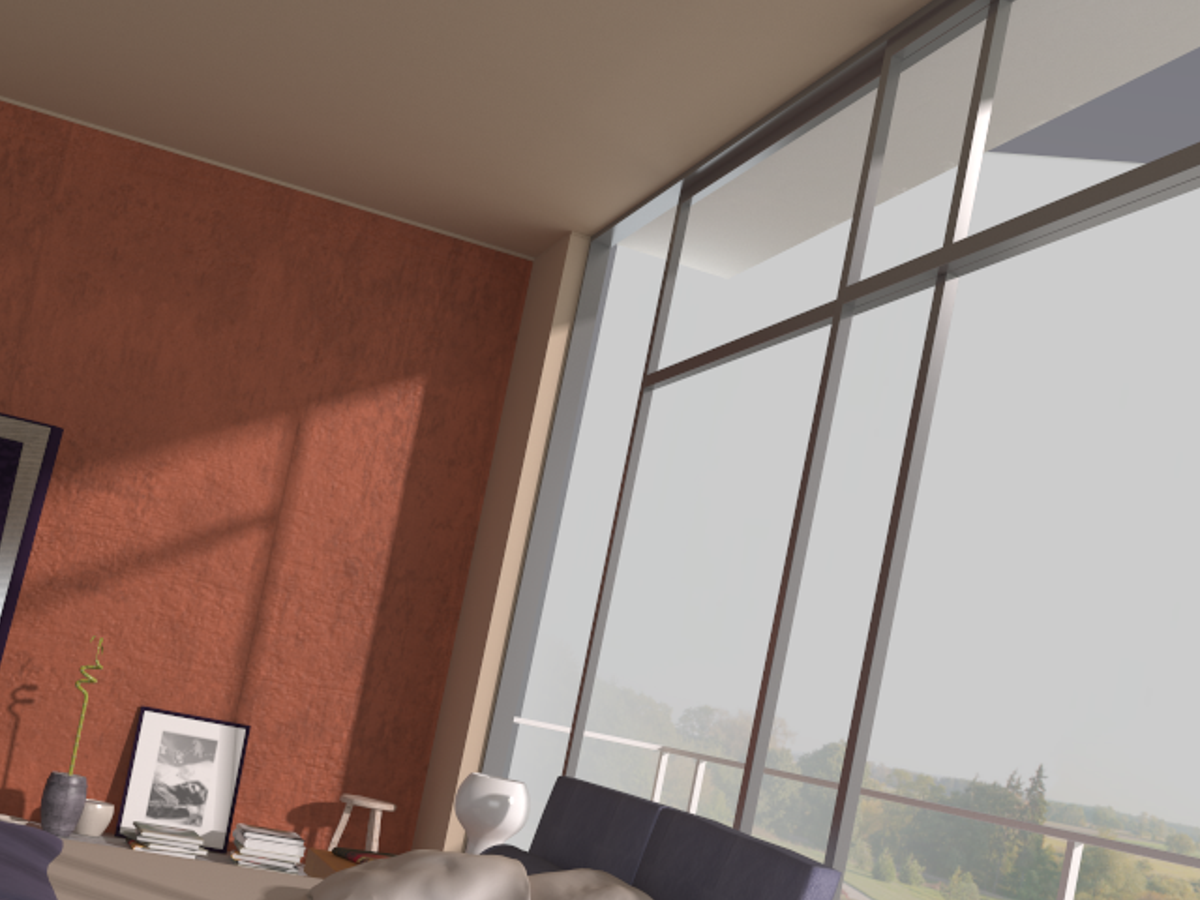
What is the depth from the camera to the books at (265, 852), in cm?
686.4
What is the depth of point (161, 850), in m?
6.726
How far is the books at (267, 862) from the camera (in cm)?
686.7
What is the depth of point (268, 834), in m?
6.861
